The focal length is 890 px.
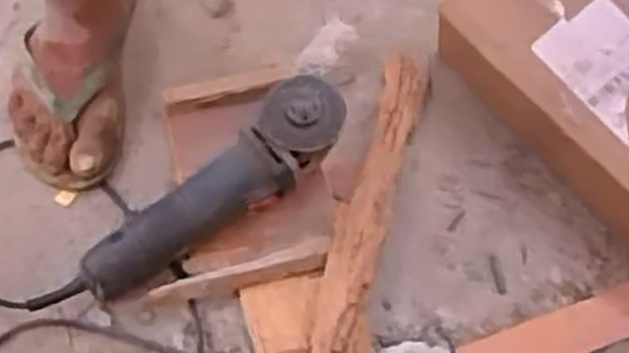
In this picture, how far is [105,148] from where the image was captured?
87.6 centimetres

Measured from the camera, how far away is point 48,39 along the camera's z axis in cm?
87.6

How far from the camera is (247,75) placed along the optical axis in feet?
2.974

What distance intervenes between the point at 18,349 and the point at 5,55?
12.07 inches

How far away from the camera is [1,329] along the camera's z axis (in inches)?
31.92

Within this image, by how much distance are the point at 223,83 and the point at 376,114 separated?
0.513 ft

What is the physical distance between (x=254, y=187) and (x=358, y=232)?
10.7cm

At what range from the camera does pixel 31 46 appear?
35.14 inches

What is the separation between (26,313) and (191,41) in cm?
32.2

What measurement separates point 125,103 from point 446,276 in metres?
0.361

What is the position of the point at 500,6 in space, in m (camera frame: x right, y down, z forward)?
(0.172, -0.156, 0.830)

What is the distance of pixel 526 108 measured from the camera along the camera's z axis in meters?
0.908

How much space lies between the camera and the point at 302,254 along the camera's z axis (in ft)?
2.727

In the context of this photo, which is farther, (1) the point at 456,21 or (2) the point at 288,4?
(2) the point at 288,4

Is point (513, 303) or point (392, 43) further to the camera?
point (392, 43)

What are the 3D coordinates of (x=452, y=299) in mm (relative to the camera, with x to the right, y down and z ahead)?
(131, 117, 840)

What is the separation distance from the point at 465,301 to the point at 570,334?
10.7cm

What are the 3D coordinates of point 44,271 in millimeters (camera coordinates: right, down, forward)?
(-249, 88, 826)

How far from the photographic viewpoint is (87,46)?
85.8cm

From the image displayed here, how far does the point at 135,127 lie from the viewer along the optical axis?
0.895m
